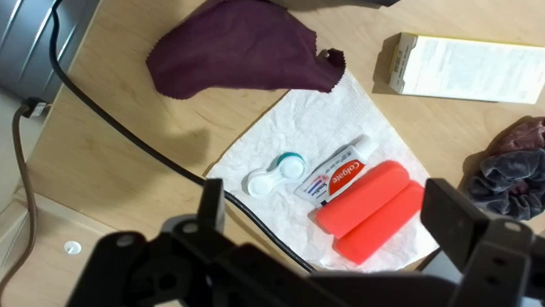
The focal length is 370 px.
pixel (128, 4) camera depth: 31.3 centimetres
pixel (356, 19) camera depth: 33.7 centimetres
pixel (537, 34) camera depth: 36.0 centimetres
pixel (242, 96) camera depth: 35.8 centimetres
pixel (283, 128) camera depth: 37.4 centimetres
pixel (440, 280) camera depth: 9.6 centimetres
